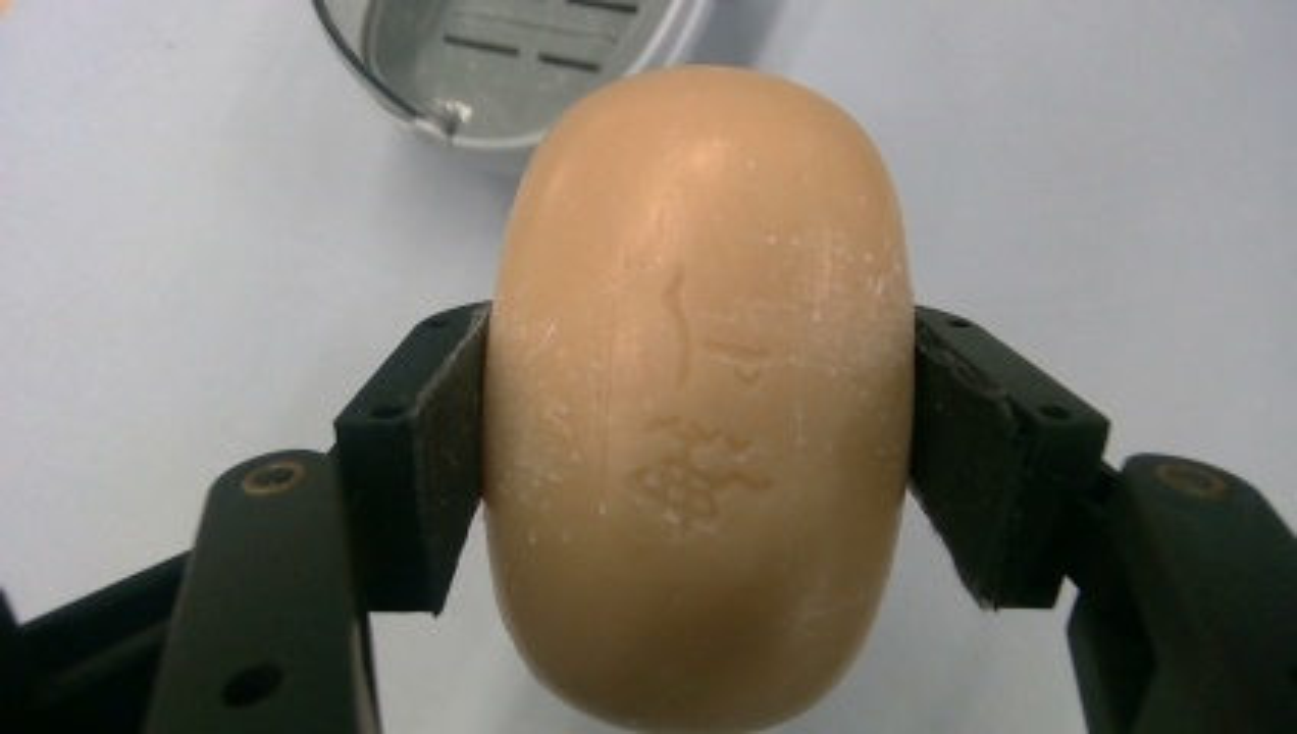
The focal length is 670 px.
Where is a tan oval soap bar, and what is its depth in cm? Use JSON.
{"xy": [698, 347], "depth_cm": 7.9}
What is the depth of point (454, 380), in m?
0.09
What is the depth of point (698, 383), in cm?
7.8
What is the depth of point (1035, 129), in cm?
18.9
